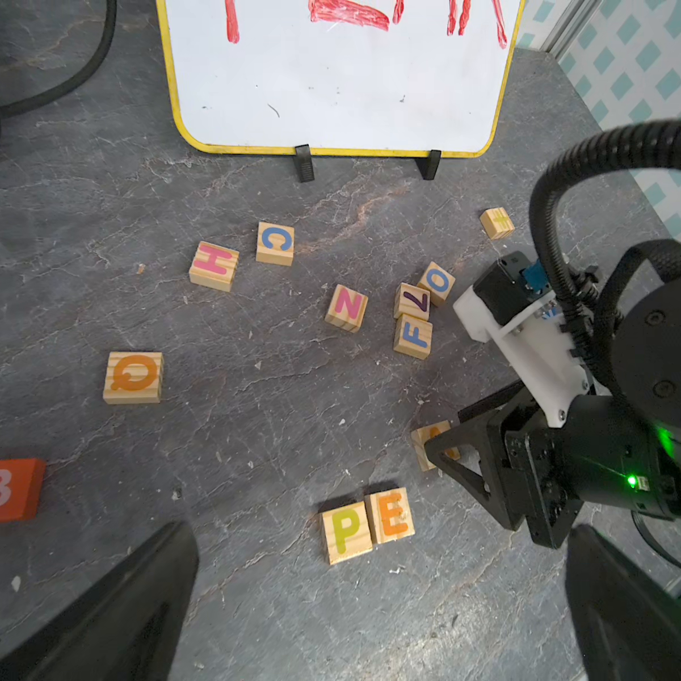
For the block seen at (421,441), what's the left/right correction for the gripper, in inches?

1.5 in right

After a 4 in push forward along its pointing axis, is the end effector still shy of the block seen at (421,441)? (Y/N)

Y

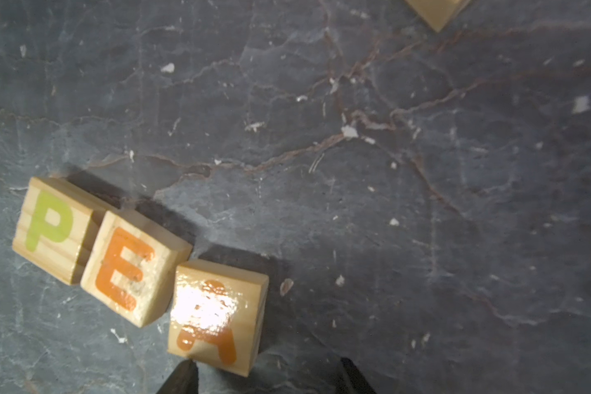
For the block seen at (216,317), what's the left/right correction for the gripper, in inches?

0.7 in left

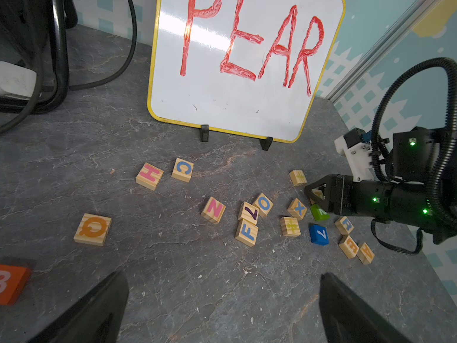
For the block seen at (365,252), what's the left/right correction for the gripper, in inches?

11.6 in right

